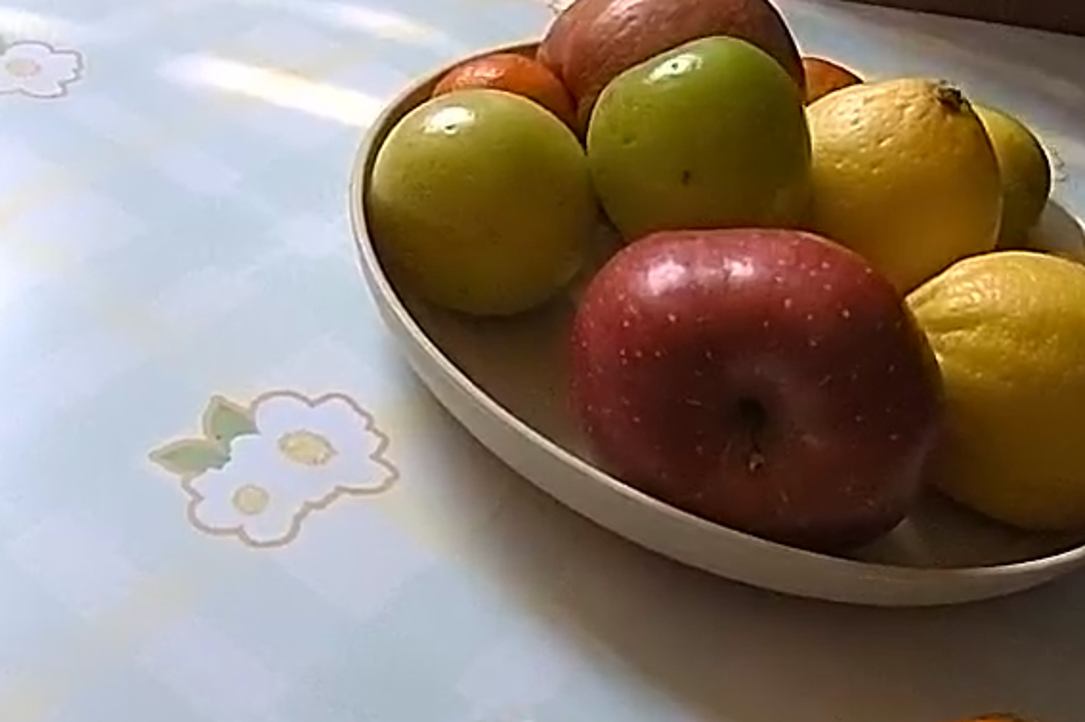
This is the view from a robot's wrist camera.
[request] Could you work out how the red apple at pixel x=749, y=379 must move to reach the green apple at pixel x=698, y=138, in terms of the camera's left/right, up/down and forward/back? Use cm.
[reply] left by 0.4 / up by 4.7 / forward by 3.2
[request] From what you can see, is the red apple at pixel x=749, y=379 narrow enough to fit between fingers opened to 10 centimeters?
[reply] yep
